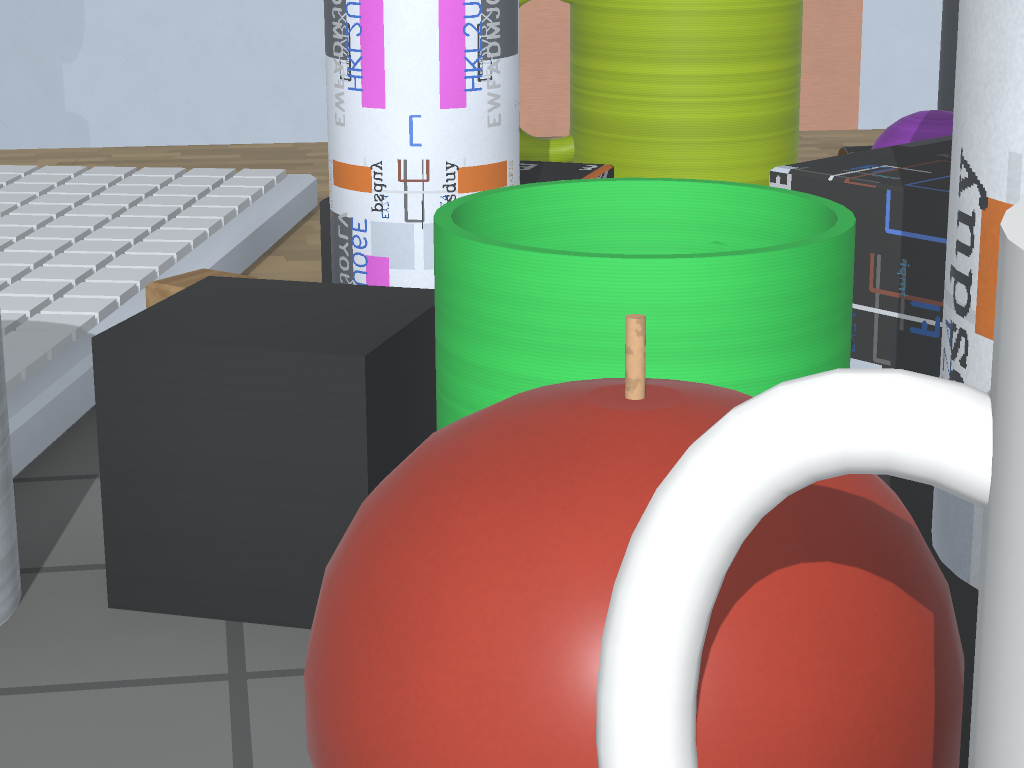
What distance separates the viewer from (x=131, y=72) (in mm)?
3915

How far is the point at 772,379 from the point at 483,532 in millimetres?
108

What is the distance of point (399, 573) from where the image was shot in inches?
9.42

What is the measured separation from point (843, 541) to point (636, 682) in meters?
0.046

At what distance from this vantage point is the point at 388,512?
0.249 m

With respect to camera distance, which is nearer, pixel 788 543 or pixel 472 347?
pixel 788 543

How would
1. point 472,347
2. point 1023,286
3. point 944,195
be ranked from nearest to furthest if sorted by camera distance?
point 1023,286
point 472,347
point 944,195

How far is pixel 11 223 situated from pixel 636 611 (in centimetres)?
50.8

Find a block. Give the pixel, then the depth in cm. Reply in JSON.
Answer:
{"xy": [252, 438], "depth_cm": 37.6}

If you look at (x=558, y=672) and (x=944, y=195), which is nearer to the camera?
(x=558, y=672)

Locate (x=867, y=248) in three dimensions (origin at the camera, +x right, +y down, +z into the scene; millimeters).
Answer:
(71, -27, 413)

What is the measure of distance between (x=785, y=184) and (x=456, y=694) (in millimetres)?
220

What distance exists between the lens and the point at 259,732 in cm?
34.1

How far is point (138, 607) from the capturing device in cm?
39.2

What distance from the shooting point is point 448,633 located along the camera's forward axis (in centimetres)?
23.1

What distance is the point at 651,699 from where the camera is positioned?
0.201 m

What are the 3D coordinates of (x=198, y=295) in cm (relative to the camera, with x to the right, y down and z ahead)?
(-6.2, -1.8, 41.2)

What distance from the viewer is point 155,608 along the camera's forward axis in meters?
0.391
